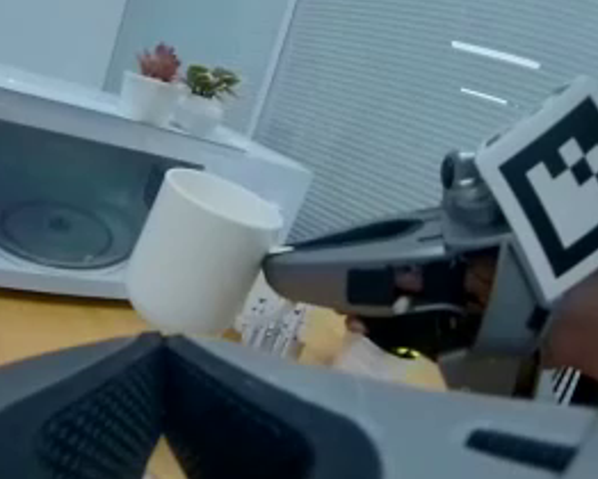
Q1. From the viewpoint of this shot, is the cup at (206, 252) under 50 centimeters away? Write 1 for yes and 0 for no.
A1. 1

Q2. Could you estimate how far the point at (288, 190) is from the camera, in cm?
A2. 45.3 centimeters

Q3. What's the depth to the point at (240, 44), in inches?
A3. 47.0 inches

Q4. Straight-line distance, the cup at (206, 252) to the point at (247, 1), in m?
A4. 1.351 meters

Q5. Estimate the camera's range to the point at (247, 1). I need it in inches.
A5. 45.5 inches

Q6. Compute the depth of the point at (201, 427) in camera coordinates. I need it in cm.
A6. 9.1 centimeters

